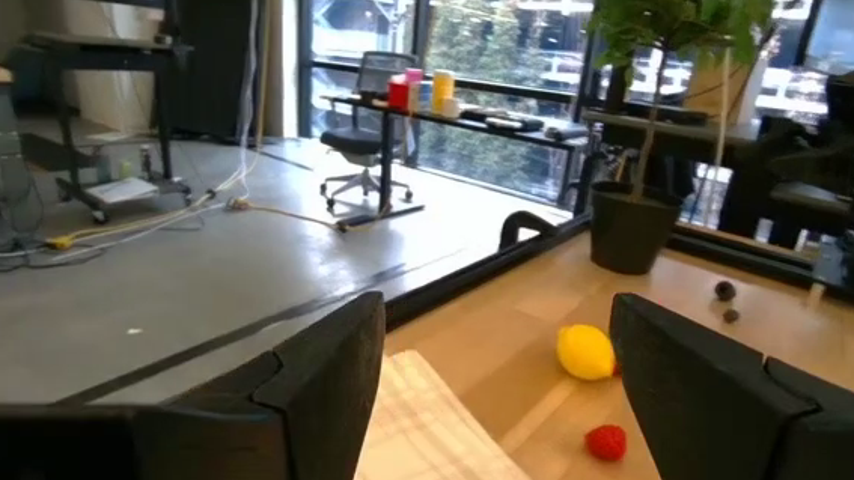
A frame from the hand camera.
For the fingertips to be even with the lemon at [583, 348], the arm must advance 25.1cm.
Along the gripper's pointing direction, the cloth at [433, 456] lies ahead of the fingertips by 13.4cm.
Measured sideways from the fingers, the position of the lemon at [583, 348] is 10.4cm to the right.
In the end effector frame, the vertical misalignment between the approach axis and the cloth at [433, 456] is 17.5cm down.
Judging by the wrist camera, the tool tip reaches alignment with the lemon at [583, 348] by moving down.
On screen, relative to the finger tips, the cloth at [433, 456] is lower.
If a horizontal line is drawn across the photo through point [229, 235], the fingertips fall below it.
